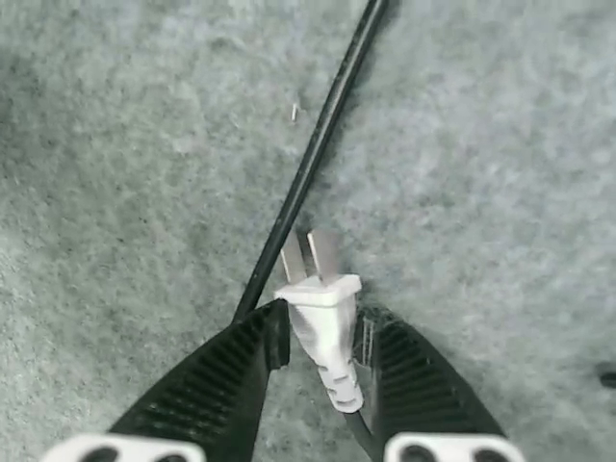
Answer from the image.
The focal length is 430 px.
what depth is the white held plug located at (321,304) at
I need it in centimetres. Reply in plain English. The camera is separated from the white held plug located at (321,304) by 11.8 cm.
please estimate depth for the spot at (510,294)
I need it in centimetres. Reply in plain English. The spot at (510,294) lies at roughly 11.8 cm from the camera.
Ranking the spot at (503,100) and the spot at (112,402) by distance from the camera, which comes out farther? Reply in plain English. Comparing the spot at (503,100) with the spot at (112,402), the object at greater depth is the spot at (112,402).
